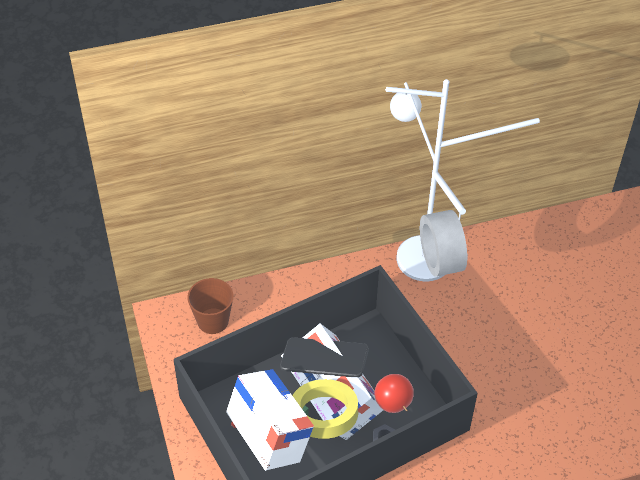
Prompt: How much distance separates the camera from the cup at column 211, row 304? (Unit: meters)
Response: Around 2.15 metres.

Prompt: Estimate depth: the ball at column 404, row 107. (Unit: meters)
Response: Around 2.11 metres.

Prompt: Compare the depth of the spot at column 327, row 32 and the spot at column 46, row 129; which is closer to the camera?
Response: The spot at column 327, row 32.

Prompt: How much is the distance from the cup at column 211, row 304 to the spot at column 481, row 234? (Unit: meters)
Response: Around 0.54 metres.

Prompt: Depth to the phone at column 324, row 358, please. (Unit: meters)
Response: Around 1.98 metres.

Prompt: What's the camera depth reading for the spot at column 481, row 234? (Unit: meters)
Response: Around 2.27 metres.

